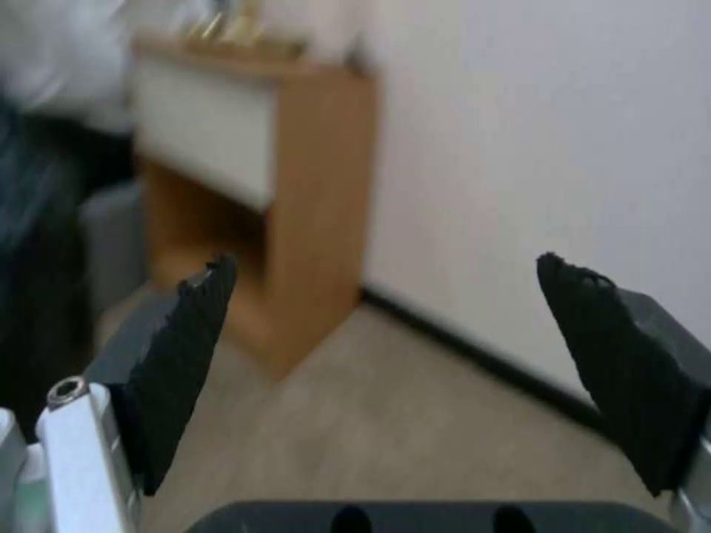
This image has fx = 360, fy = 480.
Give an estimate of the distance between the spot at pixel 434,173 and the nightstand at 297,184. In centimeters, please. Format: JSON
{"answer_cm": 30.8}
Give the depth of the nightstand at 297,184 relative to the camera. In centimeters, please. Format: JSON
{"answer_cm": 61.5}
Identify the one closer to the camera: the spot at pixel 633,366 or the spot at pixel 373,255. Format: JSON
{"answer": "spot at pixel 633,366"}
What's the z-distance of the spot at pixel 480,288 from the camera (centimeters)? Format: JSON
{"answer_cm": 76.3}
